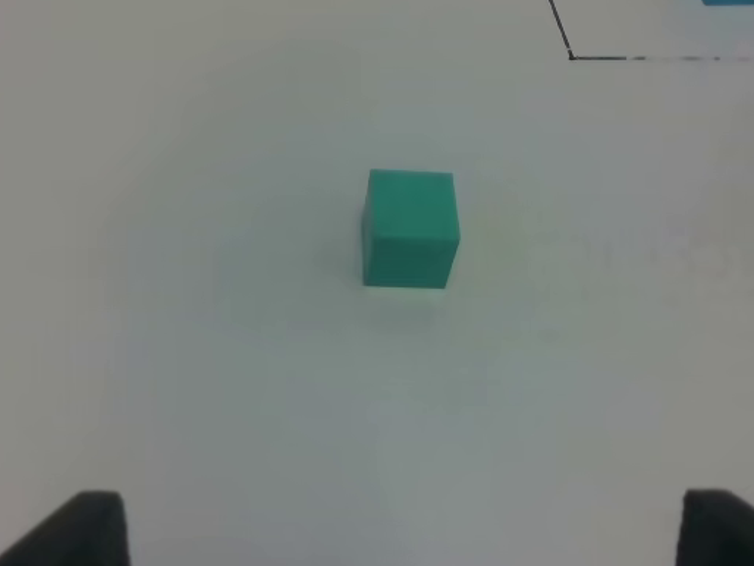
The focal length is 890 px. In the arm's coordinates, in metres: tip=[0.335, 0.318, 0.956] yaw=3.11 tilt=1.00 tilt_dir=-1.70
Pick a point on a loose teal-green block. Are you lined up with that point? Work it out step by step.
Loose teal-green block: at (410, 229)
Spot straight below the gripper: below the picture
Error right in the picture ≈ 0.037 m
Error up in the picture ≈ 0.203 m
Picture right, in the arm's axes = (cos(yaw), sin(yaw)) = (cos(3.11), sin(3.11)) = (-1.000, 0.032)
Picture up, in the arm's axes = (-sin(yaw), cos(yaw)) = (-0.032, -1.000)
Move = error right · picture right + error up · picture up = 0.037 · (-1.000, 0.032) + 0.203 · (-0.032, -1.000) = (-0.043, -0.202) m
Goal = tip + move = (0.335, 0.318) + (-0.043, -0.202) = (0.292, 0.116) m
Length of the move = √((-0.043)² + (-0.202)²) = 0.207 m
Lined up (within 0.02 m)? 0.207 ≥ 0.02, so no
